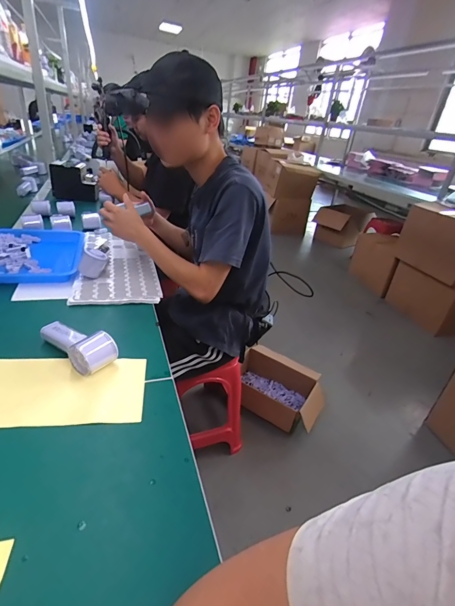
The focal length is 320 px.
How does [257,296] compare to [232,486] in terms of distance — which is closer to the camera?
[257,296]

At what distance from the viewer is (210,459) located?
1.14 meters

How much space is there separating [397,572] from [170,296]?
97.2cm

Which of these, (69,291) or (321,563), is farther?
(69,291)

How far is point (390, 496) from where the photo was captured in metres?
0.20

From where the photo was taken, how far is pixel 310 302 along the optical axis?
2080 mm

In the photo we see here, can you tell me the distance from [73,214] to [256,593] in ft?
4.14

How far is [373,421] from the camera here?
1541mm

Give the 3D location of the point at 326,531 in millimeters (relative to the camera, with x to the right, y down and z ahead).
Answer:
(69, 159, 219)

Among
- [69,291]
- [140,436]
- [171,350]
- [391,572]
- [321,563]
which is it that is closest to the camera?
[391,572]

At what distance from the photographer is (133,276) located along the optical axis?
82.8 cm

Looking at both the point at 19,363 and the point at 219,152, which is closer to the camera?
the point at 19,363

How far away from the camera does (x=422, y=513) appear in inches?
7.07

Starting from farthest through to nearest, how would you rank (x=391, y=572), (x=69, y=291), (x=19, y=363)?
1. (x=69, y=291)
2. (x=19, y=363)
3. (x=391, y=572)

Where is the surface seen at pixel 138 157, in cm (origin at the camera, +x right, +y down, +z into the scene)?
(-61.0, -99.1, 214.8)

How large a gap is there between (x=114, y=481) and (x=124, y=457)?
3.1 centimetres

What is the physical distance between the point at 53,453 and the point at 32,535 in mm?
87

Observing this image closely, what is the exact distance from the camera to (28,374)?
498 mm

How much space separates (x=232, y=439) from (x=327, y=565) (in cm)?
106.5

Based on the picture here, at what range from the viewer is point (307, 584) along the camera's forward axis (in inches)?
7.98

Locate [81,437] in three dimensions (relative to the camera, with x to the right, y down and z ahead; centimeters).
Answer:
(-19.5, 17.9, 42.1)

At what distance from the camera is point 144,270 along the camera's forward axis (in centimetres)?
86.7

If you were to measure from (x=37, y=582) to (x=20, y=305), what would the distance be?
526 millimetres
